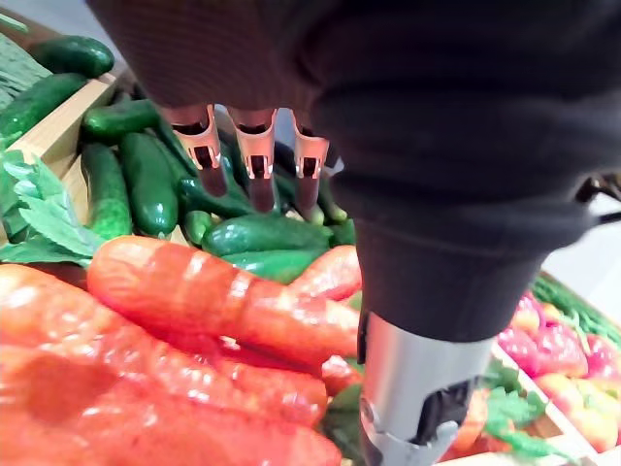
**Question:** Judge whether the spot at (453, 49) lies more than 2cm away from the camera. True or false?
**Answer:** true

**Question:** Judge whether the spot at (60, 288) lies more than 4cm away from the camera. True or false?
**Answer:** true

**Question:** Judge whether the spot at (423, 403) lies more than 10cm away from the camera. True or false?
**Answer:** false

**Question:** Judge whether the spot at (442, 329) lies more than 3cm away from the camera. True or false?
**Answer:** true

